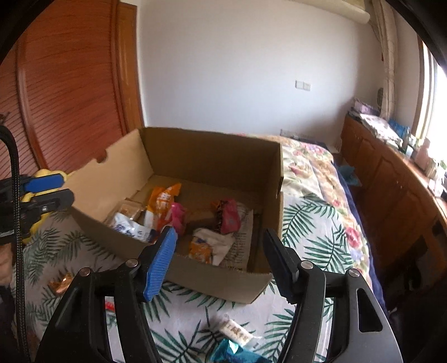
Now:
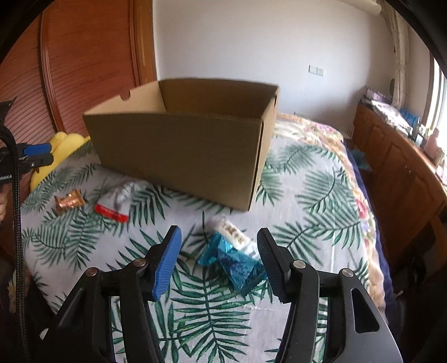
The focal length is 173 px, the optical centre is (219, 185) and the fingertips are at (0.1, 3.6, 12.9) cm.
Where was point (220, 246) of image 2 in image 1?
[228, 350]
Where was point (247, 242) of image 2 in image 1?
[251, 338]
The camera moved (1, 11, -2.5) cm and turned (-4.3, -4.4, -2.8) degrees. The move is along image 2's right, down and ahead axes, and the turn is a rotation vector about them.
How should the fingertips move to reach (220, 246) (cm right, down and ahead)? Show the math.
Match in image 1: (228, 350)
Lens distortion: too large to triangulate
Estimated depth ≈ 15.8 cm
Right of the camera ≈ 0.1 cm
Down from the camera ≈ 5.8 cm
From the fingertips = (right, down, depth) − fingertips = (0.1, 5.8, 15.8) − (0.1, 3.6, 12.9) = (0.0, 2.2, 2.9) cm
Between the fingers? no
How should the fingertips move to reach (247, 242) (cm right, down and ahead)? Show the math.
Match in image 1: (251, 338)
Lens distortion: too large to triangulate
Estimated depth ≈ 17.5 cm
Right of the camera ≈ 3.1 cm
Down from the camera ≈ 6.1 cm
From the fingertips = (right, down, depth) − fingertips = (3.1, 6.1, 17.5) − (0.1, 3.6, 12.9) = (3.0, 2.5, 4.6) cm
Between the fingers? no
